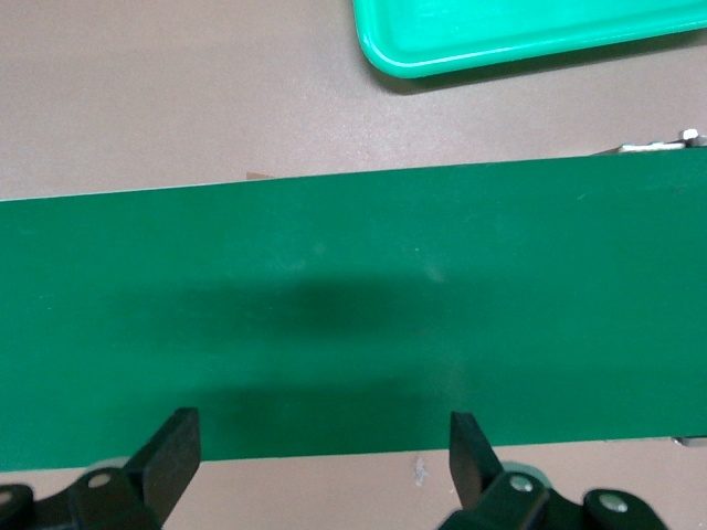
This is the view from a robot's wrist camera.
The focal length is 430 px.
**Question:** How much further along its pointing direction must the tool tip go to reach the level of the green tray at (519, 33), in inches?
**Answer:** 4.8 in.

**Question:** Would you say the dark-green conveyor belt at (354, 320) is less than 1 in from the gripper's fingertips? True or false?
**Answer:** False.

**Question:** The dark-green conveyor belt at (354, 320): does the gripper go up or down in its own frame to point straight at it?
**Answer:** Up.

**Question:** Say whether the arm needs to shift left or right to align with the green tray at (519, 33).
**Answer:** Right.

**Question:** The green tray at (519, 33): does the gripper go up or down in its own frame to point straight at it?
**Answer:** Up.

